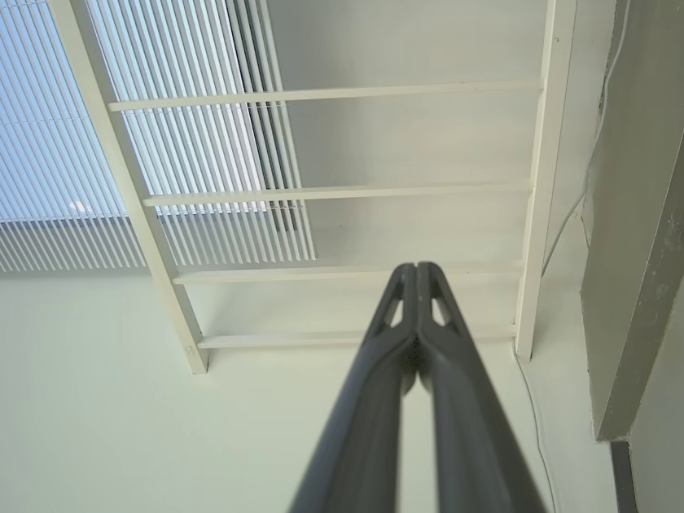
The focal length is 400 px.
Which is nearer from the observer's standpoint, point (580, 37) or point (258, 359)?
point (580, 37)

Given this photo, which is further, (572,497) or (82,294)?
(82,294)

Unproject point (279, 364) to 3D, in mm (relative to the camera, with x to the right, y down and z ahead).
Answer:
(-158, 283, 1085)

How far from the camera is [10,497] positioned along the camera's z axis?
111.3 centimetres

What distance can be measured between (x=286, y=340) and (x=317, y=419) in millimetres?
210

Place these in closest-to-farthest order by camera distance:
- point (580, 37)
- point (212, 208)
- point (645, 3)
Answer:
point (645, 3)
point (580, 37)
point (212, 208)

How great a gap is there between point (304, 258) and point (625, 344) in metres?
0.762

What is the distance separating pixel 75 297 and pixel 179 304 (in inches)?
18.20

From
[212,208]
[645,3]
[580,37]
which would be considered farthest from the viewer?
[212,208]

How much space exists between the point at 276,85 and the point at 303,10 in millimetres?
240

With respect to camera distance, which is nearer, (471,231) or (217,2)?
(217,2)

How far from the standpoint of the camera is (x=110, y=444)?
1.107 m

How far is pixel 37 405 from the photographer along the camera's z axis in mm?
1186

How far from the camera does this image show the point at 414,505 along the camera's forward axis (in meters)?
0.925

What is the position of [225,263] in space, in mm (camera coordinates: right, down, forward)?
(-296, 18, 1083)

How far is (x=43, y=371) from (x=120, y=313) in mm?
253

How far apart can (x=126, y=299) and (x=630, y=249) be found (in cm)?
130.1

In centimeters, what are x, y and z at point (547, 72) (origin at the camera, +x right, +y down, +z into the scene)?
(35.6, -32.2, 63.7)

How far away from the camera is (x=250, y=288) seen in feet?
3.745

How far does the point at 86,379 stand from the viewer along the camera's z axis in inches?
46.63

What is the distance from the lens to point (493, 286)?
101.5cm

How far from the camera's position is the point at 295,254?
3.448 feet

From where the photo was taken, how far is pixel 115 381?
45.87 inches
